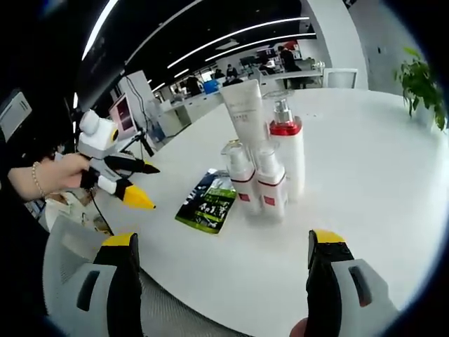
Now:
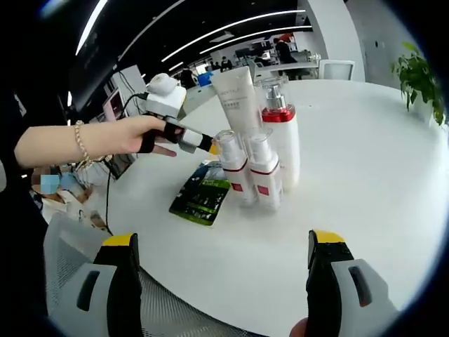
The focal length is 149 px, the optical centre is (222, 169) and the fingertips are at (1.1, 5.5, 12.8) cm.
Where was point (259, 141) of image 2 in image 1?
[267, 155]
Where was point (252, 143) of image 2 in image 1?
[261, 156]
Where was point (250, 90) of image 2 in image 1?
[258, 103]
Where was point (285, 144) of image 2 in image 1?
[291, 156]
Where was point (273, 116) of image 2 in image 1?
[281, 129]
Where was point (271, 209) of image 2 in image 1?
[277, 219]
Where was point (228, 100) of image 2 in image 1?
[236, 112]
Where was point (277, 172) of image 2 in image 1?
[283, 183]
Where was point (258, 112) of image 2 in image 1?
[266, 125]
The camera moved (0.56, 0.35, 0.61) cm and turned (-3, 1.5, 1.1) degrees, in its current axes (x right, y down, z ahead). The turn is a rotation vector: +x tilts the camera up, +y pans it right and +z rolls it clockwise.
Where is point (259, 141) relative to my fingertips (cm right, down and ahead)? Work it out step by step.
In image 1: (267, 155)
Lens distortion: small
Without the rotation = (267, 155) rotated by (3, -1.5, -1.1) degrees = (263, 146)
Disparity in y = 146 - 141 = 5 px, too small to triangulate
Estimated depth: about 13.9 cm
Right of the camera: about 3.6 cm
Down from the camera: about -2.7 cm
From the fingertips = (right, down, depth) - fingertips = (3.6, -2.7, 13.9) - (1.1, 5.5, 12.8) = (2.5, -8.2, 1.1) cm
Between the fingers? no
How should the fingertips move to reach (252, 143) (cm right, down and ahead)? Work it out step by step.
In image 1: (261, 156)
Lens distortion: small
Without the rotation = (261, 156) rotated by (3, -1.5, -1.1) degrees = (257, 147)
Disparity in x = 257 - 252 = 5 px, too small to triangulate
Estimated depth: about 14.5 cm
Right of the camera = (x - centre x) * depth / focal length = (252 - 222) * 14.5 / 149 = 2.9 cm
Down from the camera = (y - centre y) * depth / focal length = (143 - 169) * 14.5 / 149 = -2.5 cm
From the fingertips = (right, down, depth) - fingertips = (2.9, -2.5, 14.5) - (1.1, 5.5, 12.8) = (1.8, -8.0, 1.7) cm
Between the fingers? no
